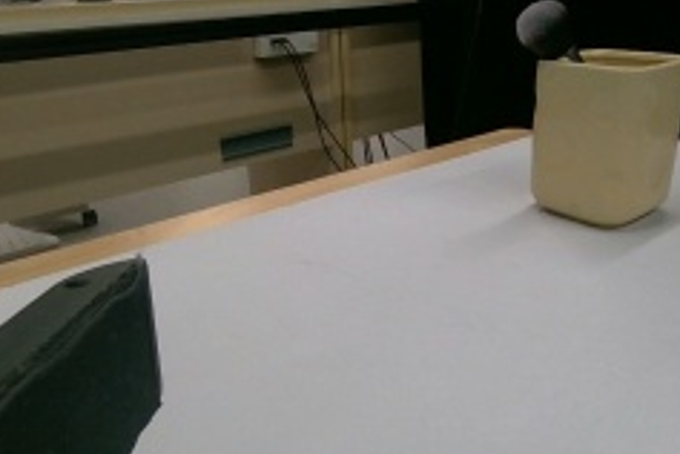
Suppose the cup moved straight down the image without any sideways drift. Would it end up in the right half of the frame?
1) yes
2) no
1) yes
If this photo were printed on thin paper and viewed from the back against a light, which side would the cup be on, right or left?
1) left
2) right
1) left
